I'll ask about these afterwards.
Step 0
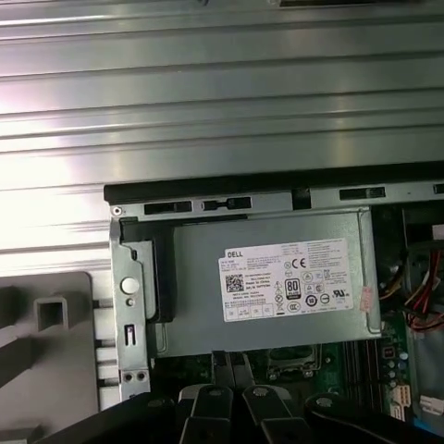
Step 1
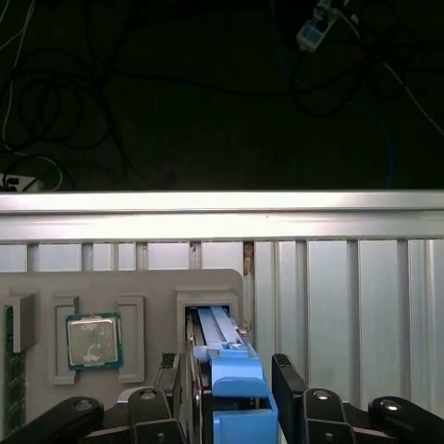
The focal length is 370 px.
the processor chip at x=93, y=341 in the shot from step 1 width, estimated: 1.4 inches
